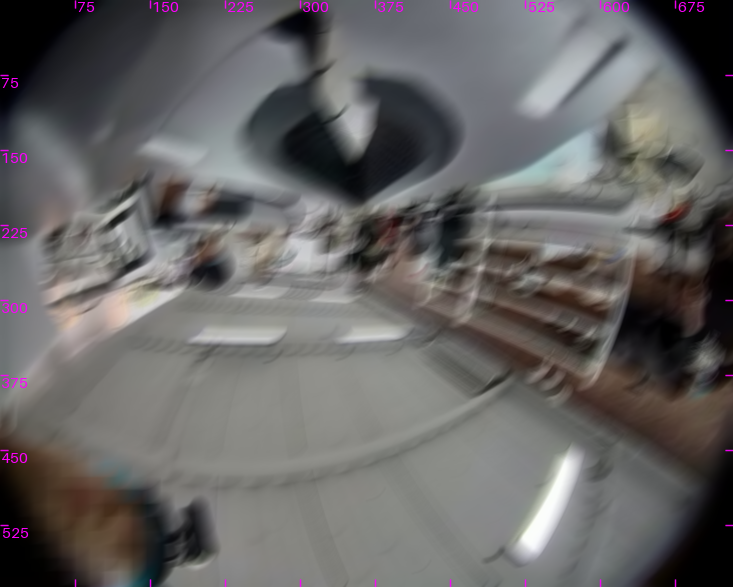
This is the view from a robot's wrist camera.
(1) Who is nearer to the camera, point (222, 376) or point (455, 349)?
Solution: That would be point (222, 376).
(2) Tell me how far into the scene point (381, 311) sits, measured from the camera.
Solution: That's 5.32 m.
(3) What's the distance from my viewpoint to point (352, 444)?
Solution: I'd say 1.32 m.
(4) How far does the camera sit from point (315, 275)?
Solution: That's 5.69 m.
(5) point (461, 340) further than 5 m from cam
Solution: No.
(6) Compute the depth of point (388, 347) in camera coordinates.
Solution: 3.36 m from the camera.
